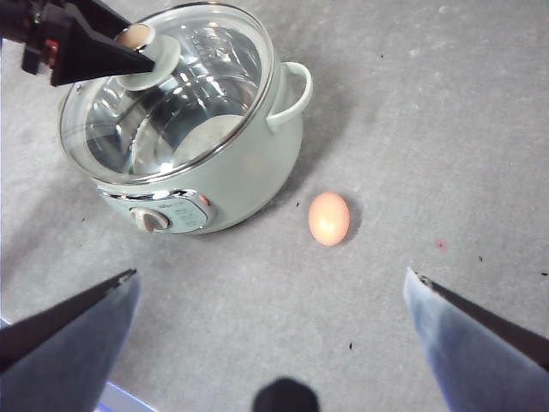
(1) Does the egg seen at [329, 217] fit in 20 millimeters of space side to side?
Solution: No.
